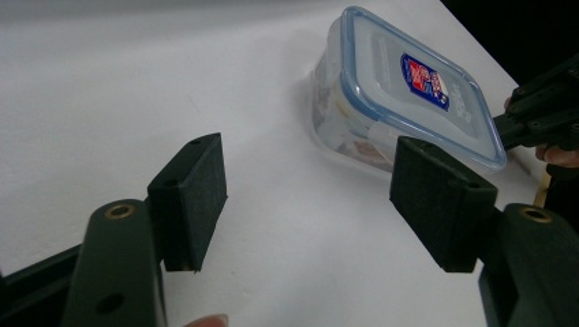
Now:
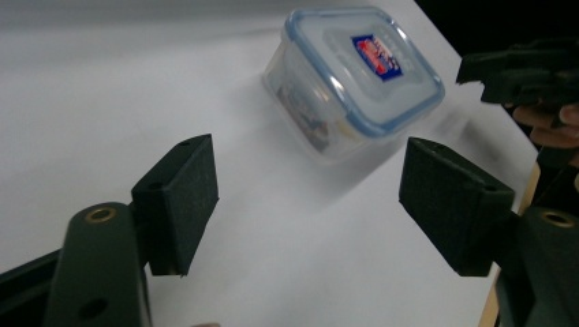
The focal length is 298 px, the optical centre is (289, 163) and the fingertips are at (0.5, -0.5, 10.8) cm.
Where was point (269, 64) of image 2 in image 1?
[318, 59]
